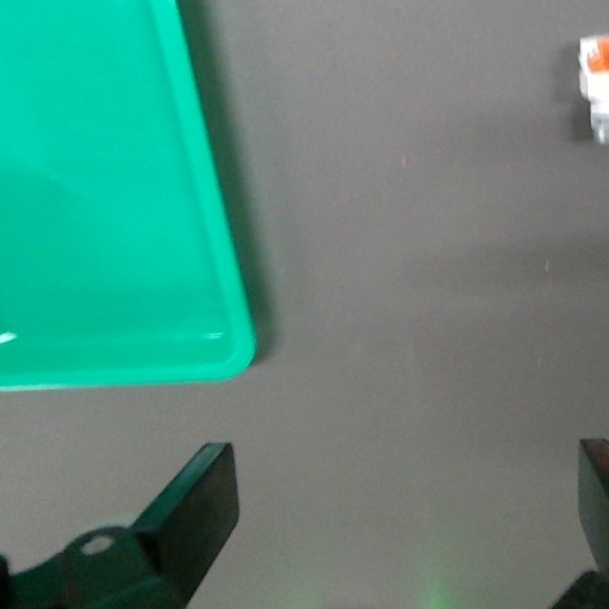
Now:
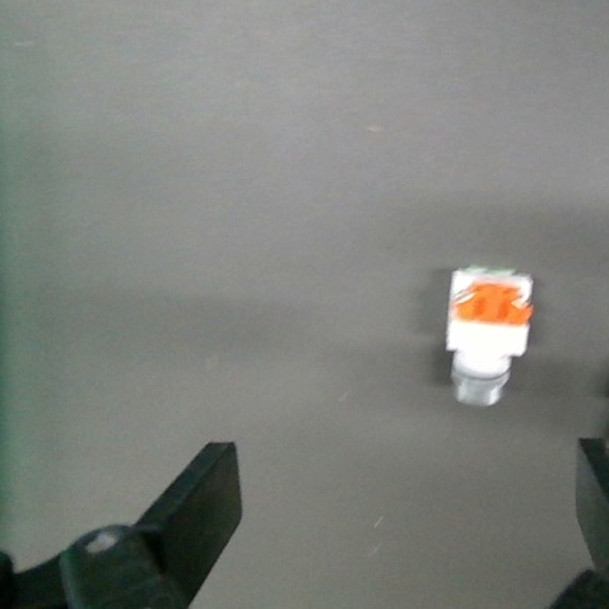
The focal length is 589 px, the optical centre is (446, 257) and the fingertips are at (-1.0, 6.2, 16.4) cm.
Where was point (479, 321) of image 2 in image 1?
[608, 70]
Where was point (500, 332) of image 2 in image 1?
out of view
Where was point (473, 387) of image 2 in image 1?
out of view
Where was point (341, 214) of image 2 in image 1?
[483, 16]
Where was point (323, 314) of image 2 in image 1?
[481, 101]
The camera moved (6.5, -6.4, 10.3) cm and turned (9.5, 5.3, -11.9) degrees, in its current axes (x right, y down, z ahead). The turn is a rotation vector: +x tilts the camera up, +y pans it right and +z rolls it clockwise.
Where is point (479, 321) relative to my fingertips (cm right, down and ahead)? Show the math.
In image 1: (608, 70)
Lens distortion: small
Corrected for the turn = (608, 70) rotated by (-9.5, -5.3, 11.9) degrees = (570, 205)
Shift in y = 205 - 321 = -116 px
Pixels from centre = 205 - 257 = -52 px
Depth = (focal length * move down - pixels from centre * move ahead) / shift = (589 * (-6.4) - (-52) * 10.3) / (-116) = (-3769.6 - (-535.6)) / (-116) = -3234 / (-116) = 27.9 cm
Right of the camera = (x - centre x) * depth / focal length = (479 - 446) * 27.9 / 589 = 1.6 cm
Down from the camera = (y - centre y) * depth / focal length = (321 - 257) * 27.9 / 589 = 3.0 cm
Offset = (right, down, depth) - fingertips = (1.6, 3.0, 27.9) - (-1.0, 6.2, 16.4) = (2.6, -3.2, 11.5) cm
Between the fingers? no
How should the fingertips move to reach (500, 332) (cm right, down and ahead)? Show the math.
In image 1: out of view, so can't triangulate
Estimated depth: about 27.9 cm
Right of the camera = (x - centre x) * depth / focal length = (500 - 446) * 27.9 / 589 = 2.6 cm
Down from the camera = (y - centre y) * depth / focal length = (332 - 257) * 27.9 / 589 = 3.6 cm
Offset = (right, down, depth) - fingertips = (2.6, 3.6, 27.9) - (-1.0, 6.2, 16.4) = (3.6, -2.6, 11.5) cm
Between the fingers? no
